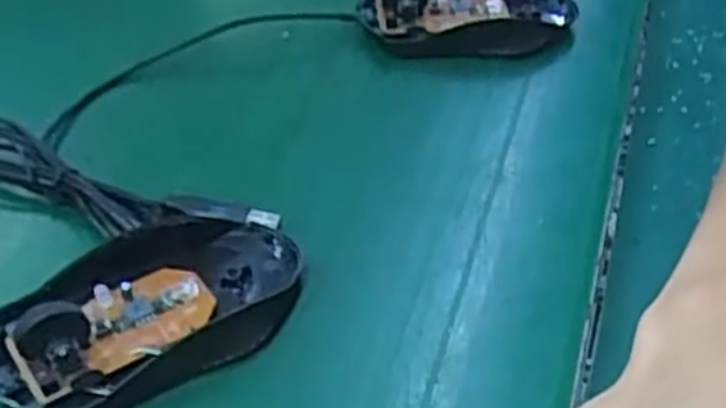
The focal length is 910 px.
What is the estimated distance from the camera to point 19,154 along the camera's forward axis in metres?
0.417

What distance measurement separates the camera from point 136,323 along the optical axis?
349mm

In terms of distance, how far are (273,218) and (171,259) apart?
4.4cm

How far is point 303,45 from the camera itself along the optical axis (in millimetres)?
486

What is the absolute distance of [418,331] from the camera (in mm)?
353

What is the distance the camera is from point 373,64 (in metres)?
0.482

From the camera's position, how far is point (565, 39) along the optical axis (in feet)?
1.614

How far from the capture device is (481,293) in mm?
365

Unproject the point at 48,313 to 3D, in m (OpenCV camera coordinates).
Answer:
(-0.106, 0.039, 0.331)

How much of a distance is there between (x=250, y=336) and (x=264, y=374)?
0.65 inches

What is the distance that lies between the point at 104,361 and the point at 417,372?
0.110 meters

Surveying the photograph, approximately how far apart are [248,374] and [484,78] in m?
0.210

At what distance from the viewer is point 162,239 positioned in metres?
0.373

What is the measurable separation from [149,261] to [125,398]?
61 mm

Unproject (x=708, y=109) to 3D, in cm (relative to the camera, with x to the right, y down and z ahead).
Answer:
(17.4, -4.8, 44.4)

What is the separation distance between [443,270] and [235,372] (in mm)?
94

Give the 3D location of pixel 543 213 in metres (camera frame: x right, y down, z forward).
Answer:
(0.081, 0.004, 0.401)

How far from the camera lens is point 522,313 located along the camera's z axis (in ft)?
1.183
